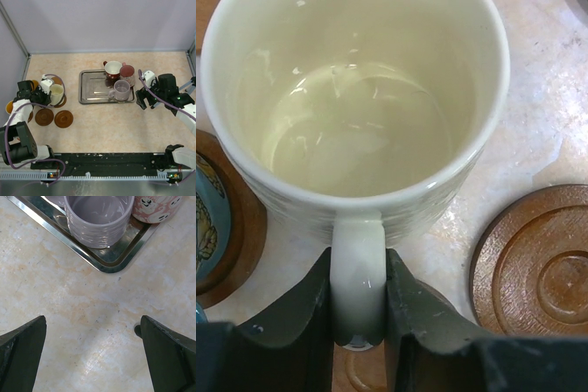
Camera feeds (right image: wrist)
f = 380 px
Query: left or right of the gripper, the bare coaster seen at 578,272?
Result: My answer: right.
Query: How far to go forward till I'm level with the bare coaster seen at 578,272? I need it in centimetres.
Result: Estimated 2.4 centimetres.
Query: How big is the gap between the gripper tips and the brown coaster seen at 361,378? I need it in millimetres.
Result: 107 millimetres away.
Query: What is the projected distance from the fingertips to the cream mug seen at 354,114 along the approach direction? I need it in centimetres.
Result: I'd say 6.7 centimetres.
